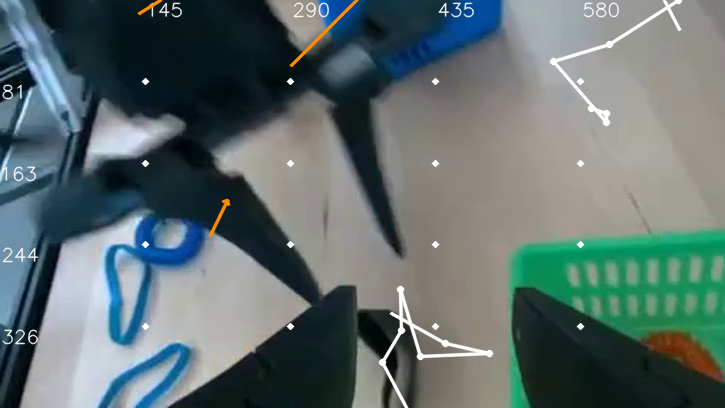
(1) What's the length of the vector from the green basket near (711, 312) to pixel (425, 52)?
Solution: 8.8 in
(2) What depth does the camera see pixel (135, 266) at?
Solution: 14.4 in
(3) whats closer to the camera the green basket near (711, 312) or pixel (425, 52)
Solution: The green basket near (711, 312)
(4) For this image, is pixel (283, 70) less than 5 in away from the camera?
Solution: No
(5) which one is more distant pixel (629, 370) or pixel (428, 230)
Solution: Pixel (428, 230)
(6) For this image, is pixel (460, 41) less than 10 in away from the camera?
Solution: No
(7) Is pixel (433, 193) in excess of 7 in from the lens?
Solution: Yes
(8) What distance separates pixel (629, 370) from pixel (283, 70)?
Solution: 6.6 in
